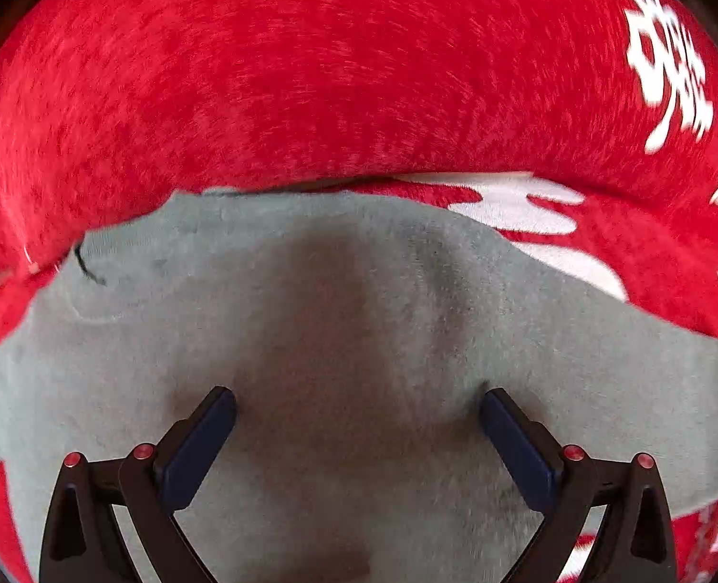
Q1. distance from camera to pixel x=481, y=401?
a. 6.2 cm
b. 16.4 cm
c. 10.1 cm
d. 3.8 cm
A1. c. 10.1 cm

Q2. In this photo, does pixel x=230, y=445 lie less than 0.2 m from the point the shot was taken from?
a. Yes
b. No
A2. a. Yes

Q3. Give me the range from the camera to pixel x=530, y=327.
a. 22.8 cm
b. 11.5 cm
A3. b. 11.5 cm

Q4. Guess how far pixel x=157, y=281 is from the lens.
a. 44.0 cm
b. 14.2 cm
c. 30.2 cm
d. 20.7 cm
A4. b. 14.2 cm

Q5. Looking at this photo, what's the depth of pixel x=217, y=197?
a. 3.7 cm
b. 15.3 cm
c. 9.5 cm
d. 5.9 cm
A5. b. 15.3 cm

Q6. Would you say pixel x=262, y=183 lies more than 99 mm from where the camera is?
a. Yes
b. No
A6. a. Yes

